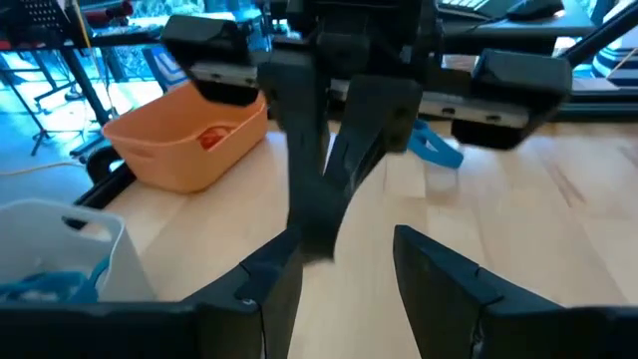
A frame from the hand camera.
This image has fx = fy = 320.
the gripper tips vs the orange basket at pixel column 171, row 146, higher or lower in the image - lower
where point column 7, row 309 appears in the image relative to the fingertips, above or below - below
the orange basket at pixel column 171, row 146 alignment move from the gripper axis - left: 6.8 inches, down: 1.0 inches
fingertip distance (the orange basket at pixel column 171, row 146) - 11.6 inches
